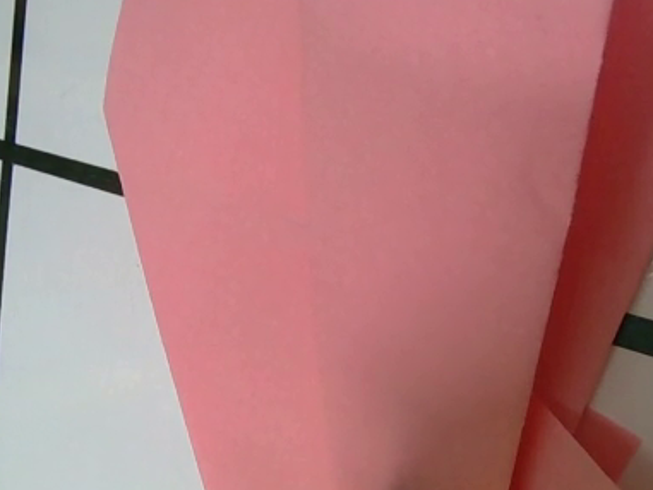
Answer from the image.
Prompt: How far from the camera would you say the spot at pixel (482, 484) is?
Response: 8.2 centimeters.

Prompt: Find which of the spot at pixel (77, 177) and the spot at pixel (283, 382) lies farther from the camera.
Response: The spot at pixel (77, 177).

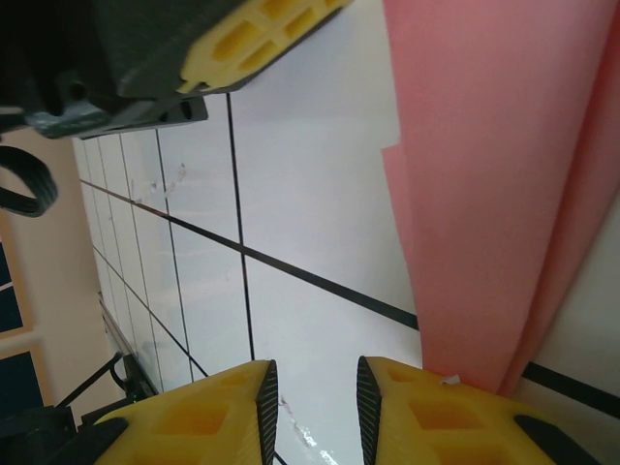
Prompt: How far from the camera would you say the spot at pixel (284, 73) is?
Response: 12.0 centimeters.

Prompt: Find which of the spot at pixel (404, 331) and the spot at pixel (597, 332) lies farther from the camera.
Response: The spot at pixel (404, 331).

